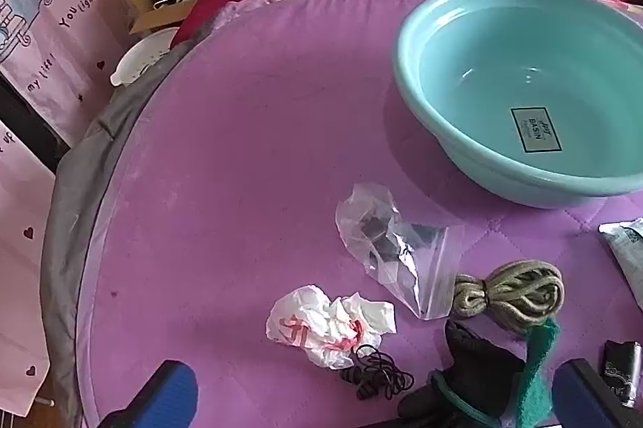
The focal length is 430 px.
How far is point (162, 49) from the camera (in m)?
1.01
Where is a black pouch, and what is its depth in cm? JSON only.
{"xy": [619, 366], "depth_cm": 26.9}
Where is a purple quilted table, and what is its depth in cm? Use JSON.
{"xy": [239, 150], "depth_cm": 41.3}
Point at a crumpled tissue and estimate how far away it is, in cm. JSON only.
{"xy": [330, 324], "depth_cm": 28.5}
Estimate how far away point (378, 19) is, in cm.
49.7
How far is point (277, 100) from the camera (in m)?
0.44
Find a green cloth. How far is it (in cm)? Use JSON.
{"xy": [539, 380], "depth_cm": 24.5}
